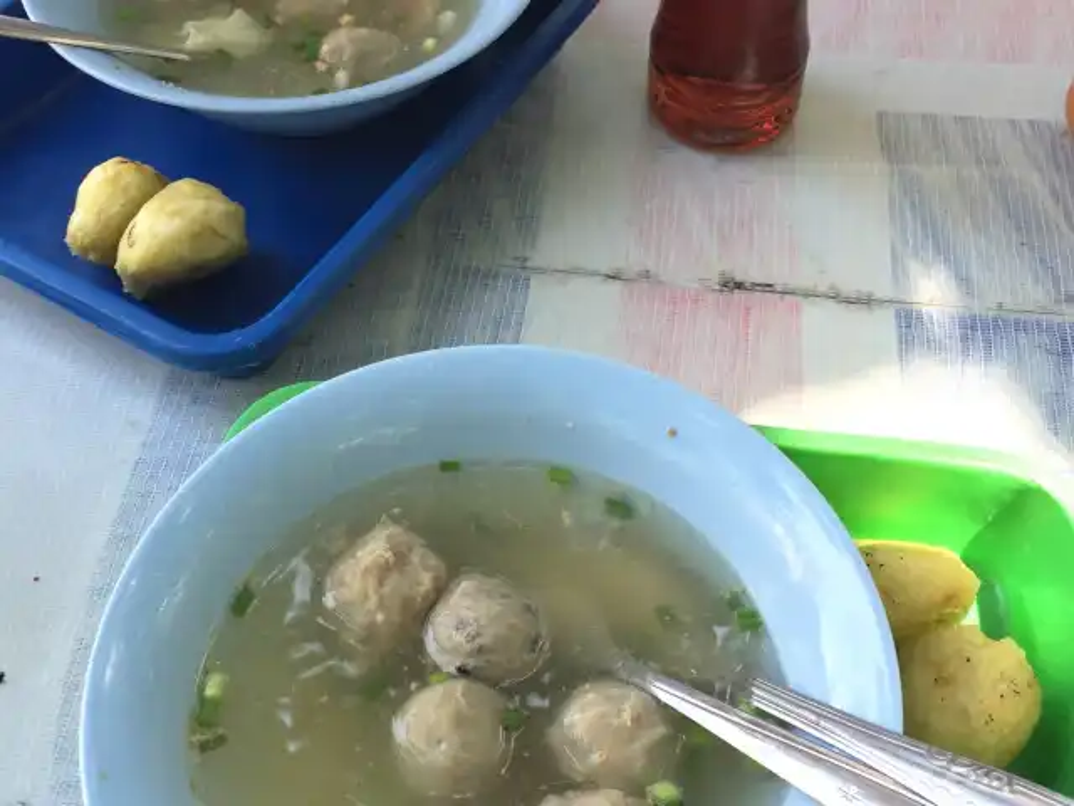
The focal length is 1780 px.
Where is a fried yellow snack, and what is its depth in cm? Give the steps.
Location: (969, 694)
Edge pixels: (903, 645), (1027, 737)
Size in the image = sqrt((1027 - 903)^2 + (737 - 645)^2) = 154 px
Actual size ≈ 3.7 cm
Depth = focal length * actual size / size in the image = 1780 * 3.7 / 154 = 42.8 cm
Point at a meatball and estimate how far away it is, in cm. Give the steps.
Location: (383, 588)
Edge pixels: (354, 645), (411, 533)
Size in the image = sqrt((411 - 354)^2 + (645 - 533)^2) = 126 px
Actual size ≈ 3.1 cm
Depth = focal length * actual size / size in the image = 1780 * 3.1 / 126 = 43.8 cm
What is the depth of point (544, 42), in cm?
61.0
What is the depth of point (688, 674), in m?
0.436
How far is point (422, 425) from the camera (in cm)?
44.2
